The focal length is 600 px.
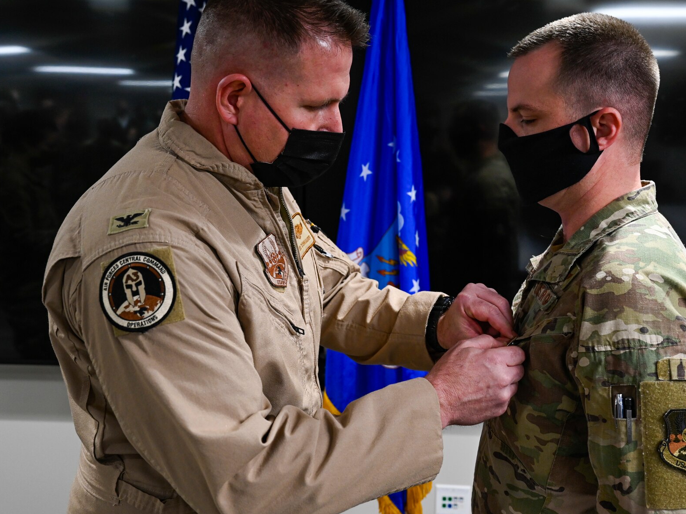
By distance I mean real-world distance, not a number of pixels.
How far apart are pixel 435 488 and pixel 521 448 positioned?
1.54 metres

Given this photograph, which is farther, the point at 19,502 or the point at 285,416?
the point at 19,502

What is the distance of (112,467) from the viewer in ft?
4.13

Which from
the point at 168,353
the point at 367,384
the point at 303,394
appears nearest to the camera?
the point at 168,353

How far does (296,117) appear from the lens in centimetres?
131

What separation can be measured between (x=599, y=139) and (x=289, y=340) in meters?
0.78

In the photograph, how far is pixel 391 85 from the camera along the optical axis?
2.45 metres

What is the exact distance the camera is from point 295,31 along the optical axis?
1.25 m

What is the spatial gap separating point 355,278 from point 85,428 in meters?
0.87

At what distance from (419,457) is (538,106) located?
2.52 ft

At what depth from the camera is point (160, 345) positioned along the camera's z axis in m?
1.03

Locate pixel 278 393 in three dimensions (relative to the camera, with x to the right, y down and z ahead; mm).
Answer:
(-135, 287, 1267)

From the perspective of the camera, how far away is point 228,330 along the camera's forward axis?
110 centimetres

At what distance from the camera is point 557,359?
115 cm

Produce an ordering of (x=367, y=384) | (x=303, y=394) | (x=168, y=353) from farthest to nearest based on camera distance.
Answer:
1. (x=367, y=384)
2. (x=303, y=394)
3. (x=168, y=353)

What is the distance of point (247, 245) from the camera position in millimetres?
1266

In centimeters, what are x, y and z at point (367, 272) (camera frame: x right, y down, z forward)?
(10, 7, 252)

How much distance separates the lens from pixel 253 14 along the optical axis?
125 centimetres

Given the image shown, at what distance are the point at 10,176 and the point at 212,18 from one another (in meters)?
1.76

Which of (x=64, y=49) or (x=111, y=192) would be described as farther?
(x=64, y=49)

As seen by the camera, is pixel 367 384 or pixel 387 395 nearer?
pixel 387 395

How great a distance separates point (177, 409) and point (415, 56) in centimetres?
196

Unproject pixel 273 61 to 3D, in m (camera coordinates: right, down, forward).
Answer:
(-0.14, -0.41, 1.25)
